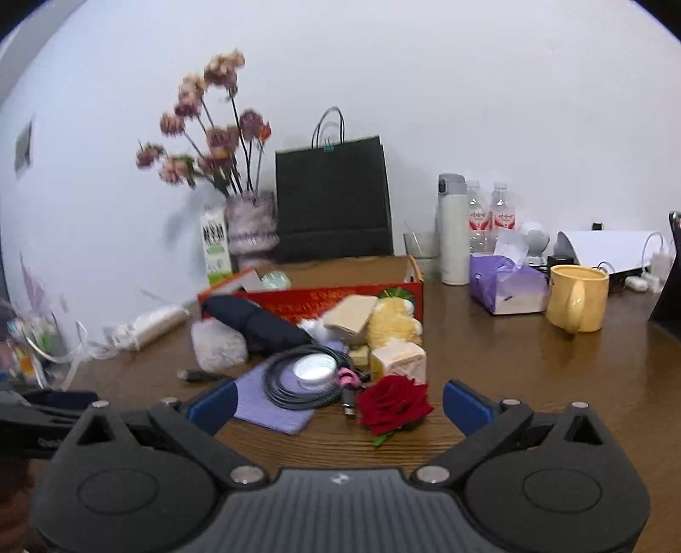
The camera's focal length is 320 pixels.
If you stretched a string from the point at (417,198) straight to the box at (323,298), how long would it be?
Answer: Approximately 17.2 in
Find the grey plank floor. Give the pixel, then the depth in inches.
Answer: Not in this picture
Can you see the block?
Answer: Yes
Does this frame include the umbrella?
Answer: Yes
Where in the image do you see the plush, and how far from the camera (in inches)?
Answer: (391,325), 12.6 in
